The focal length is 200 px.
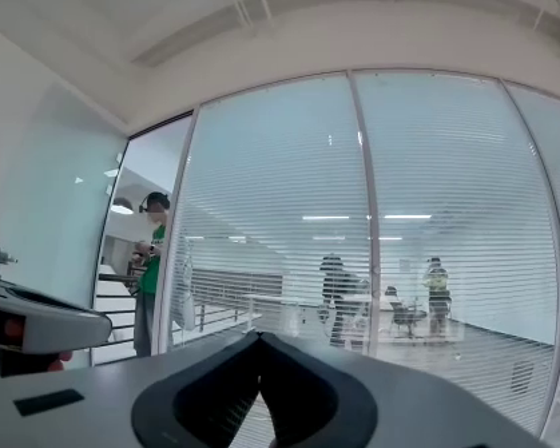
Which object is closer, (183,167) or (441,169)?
(441,169)

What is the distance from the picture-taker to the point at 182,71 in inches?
62.76

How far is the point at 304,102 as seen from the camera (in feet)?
3.535

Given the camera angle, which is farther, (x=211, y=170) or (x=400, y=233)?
(x=211, y=170)

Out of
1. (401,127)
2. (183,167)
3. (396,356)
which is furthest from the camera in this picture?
(183,167)

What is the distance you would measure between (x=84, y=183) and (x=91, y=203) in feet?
0.575

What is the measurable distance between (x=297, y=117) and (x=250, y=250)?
76.8 cm

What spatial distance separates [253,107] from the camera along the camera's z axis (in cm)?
116.3

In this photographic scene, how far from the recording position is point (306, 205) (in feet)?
2.973

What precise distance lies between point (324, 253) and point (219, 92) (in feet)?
4.314

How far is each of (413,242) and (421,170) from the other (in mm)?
330

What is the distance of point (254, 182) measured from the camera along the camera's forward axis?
1006mm

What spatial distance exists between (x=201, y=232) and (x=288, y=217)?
46.6 cm

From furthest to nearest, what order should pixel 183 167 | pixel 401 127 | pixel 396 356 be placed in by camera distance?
pixel 183 167 > pixel 401 127 > pixel 396 356

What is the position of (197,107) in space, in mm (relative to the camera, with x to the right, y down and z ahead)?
(-596, -874, 1311)

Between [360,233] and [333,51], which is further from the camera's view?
[333,51]

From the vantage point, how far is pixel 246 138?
3.610 feet

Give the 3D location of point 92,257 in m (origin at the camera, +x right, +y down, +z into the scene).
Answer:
(-1.514, 0.263, 1.230)

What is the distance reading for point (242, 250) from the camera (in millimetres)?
924

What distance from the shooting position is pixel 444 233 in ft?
2.335

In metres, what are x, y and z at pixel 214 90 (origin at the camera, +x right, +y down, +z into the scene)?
(-0.471, -1.018, 1.323)

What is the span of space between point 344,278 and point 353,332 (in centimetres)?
21.2

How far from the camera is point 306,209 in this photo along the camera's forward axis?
0.902 m
